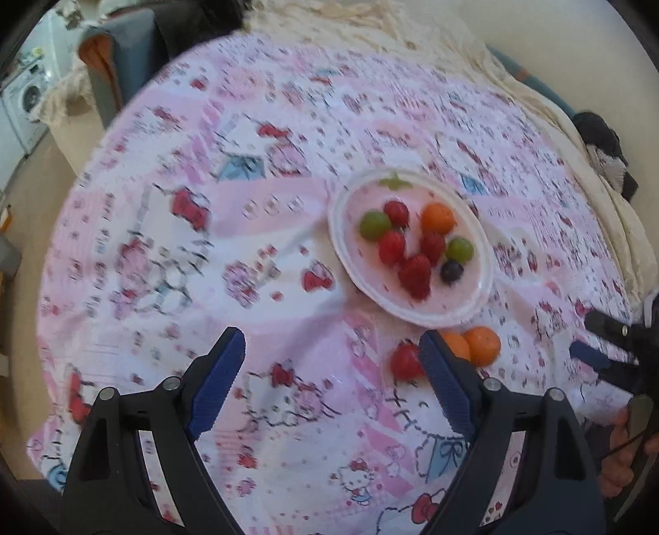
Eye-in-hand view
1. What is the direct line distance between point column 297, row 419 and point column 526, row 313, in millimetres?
276 mm
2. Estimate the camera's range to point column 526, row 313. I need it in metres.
0.236 m
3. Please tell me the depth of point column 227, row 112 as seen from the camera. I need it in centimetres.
27.9 cm
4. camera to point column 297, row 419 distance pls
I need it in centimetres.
15.9 cm
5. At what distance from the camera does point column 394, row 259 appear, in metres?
0.233 m
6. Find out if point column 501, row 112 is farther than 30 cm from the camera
yes
